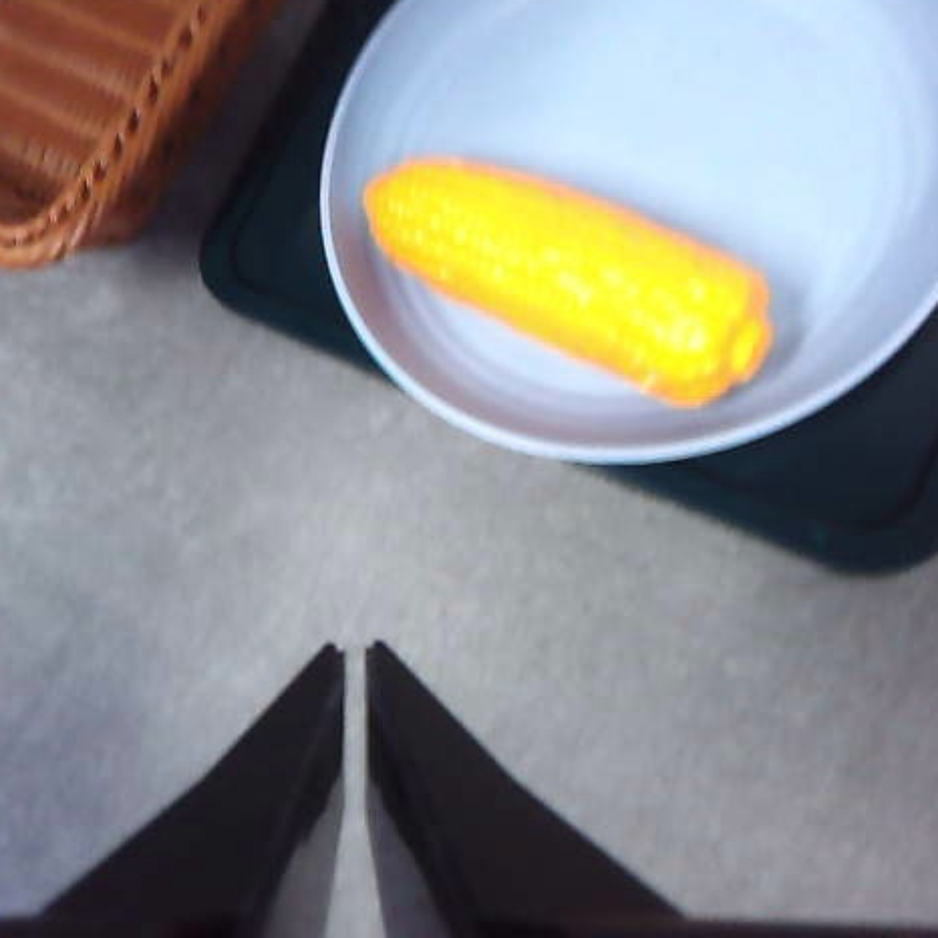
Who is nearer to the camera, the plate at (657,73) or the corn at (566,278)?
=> The corn
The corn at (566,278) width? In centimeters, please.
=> ~4.4 cm
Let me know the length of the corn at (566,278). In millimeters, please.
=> ~130 mm
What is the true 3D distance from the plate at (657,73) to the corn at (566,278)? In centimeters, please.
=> ~10.2 cm
